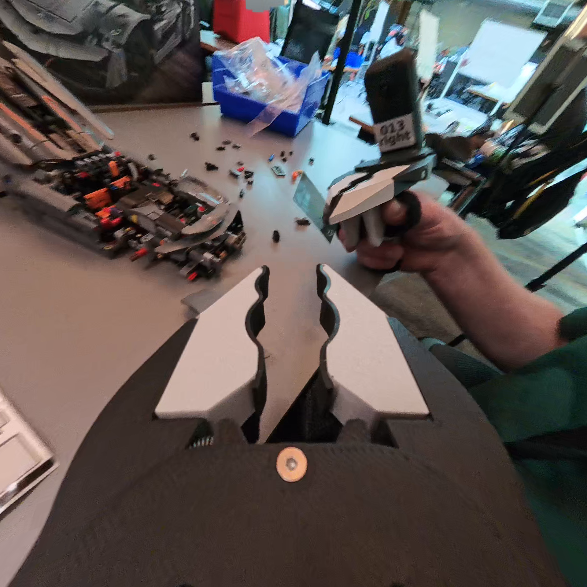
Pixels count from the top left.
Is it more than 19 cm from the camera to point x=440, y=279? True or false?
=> True.
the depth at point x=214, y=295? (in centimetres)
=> 22.6
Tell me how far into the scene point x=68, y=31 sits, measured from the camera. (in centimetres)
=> 39.5
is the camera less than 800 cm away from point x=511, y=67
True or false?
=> True.
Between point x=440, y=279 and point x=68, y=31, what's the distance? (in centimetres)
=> 68.2
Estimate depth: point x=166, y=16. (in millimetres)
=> 472
